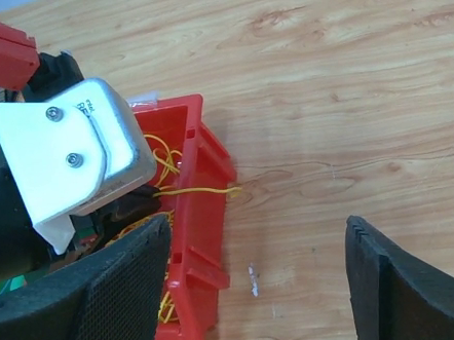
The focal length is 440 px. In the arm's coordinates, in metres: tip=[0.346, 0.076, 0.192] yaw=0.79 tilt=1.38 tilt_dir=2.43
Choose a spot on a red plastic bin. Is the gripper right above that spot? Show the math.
Red plastic bin: pixel (169, 120)
Where the gripper would land: (349, 319)
Error right in the image: about -0.115 m
Error up in the image: about 0.140 m
Image right, in the arm's axes = (cos(yaw), sin(yaw)) = (cos(0.79), sin(0.79)) = (0.704, 0.710)
Image up, in the arm's axes = (-sin(yaw), cos(yaw)) = (-0.710, 0.704)
Move = error right * image right + error up * image up = -0.115 * (0.704, 0.710) + 0.140 * (-0.710, 0.704) = (-0.180, 0.017) m
Goal = tip + move = (0.346, 0.076) + (-0.180, 0.017) = (0.166, 0.093) m
Length of the move = sqrt((-0.180)^2 + 0.017^2) = 0.181 m
Lined up (within 0.02 m)? 0.181 >= 0.02, so no
